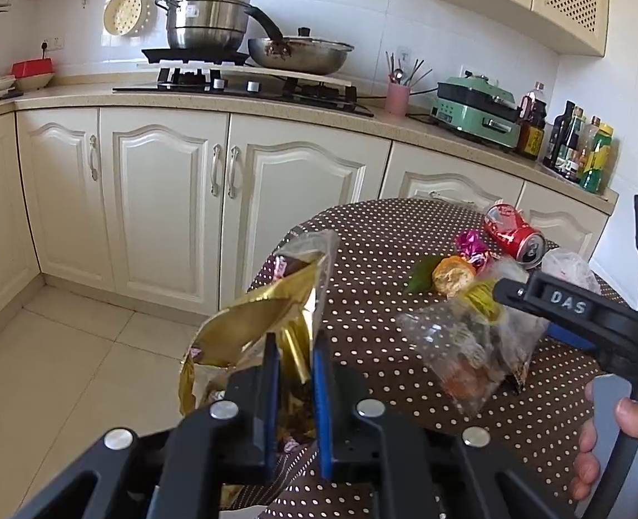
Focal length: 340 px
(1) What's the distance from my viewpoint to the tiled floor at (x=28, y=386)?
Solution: Roughly 737 millimetres.
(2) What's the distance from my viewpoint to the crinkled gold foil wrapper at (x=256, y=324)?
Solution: Roughly 123 millimetres.
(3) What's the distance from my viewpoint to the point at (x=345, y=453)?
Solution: Roughly 63 millimetres.
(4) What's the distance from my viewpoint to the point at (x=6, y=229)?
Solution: Roughly 836 millimetres.
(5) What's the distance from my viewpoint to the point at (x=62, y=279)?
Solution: Roughly 1100 millimetres.
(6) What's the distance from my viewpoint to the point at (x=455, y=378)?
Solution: Roughly 214 millimetres.
